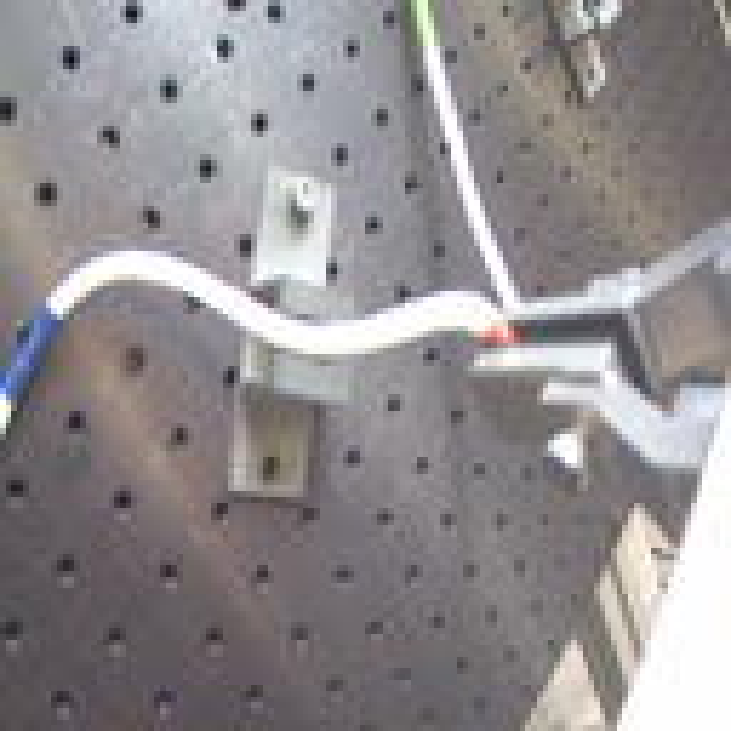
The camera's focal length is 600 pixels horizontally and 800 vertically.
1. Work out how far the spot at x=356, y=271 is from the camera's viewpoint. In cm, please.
22.3
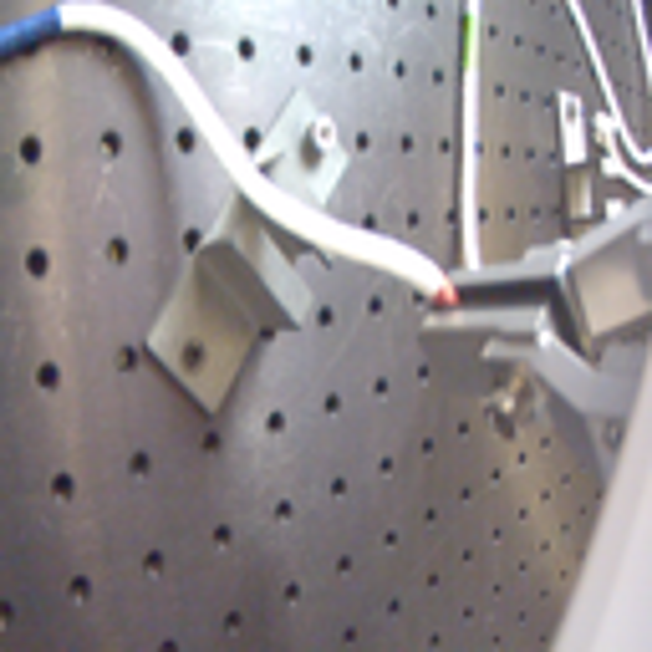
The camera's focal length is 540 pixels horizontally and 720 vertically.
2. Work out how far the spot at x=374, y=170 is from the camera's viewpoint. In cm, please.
20.2
